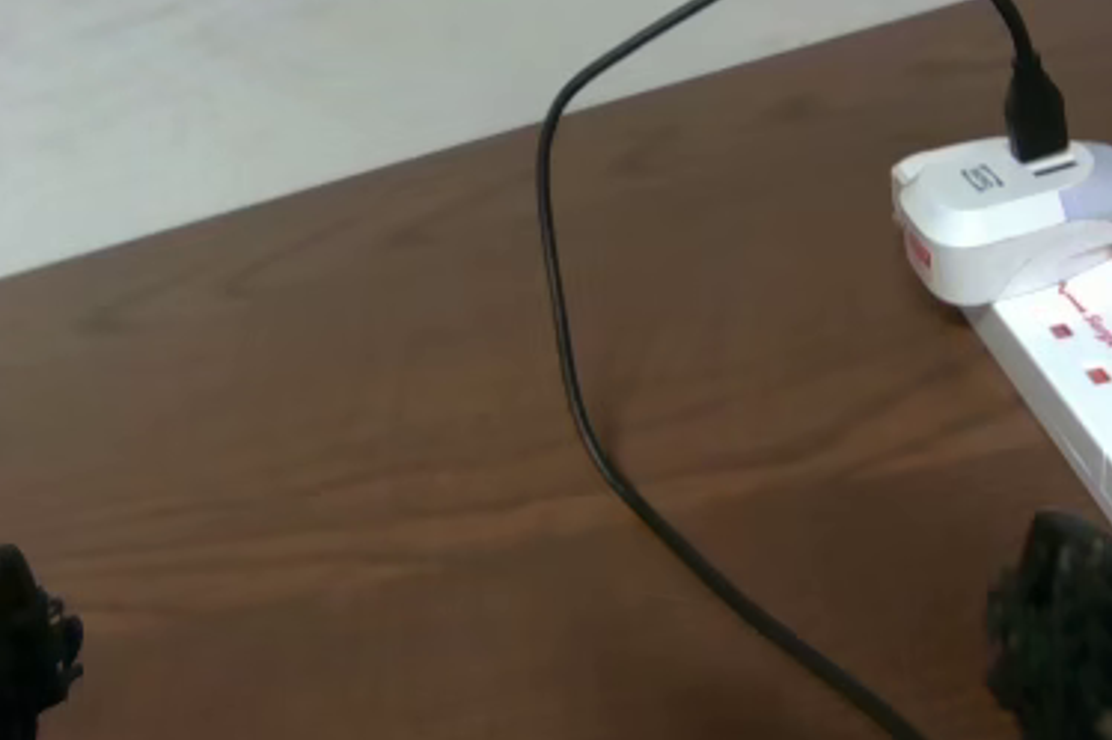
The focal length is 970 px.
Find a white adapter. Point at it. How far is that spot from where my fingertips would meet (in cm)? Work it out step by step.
Where the fingertips would meet: at (500, 619), depth ≈ 9.5 cm
White adapter: at (1009, 224), depth ≈ 30.1 cm
Forward = object depth − fingertip depth = 30.1 − 9.5 = 20.6 cm
Right of the fingertips ≈ 15.9 cm
Down from the fingertips ≈ -4.7 cm
Distance = √(forward² + right² + down²) = √(20.6² + 15.9² + (-4.7)²) = 26.4 cm
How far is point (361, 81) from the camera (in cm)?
59.3
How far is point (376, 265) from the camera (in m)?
0.52
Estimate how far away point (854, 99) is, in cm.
50.3
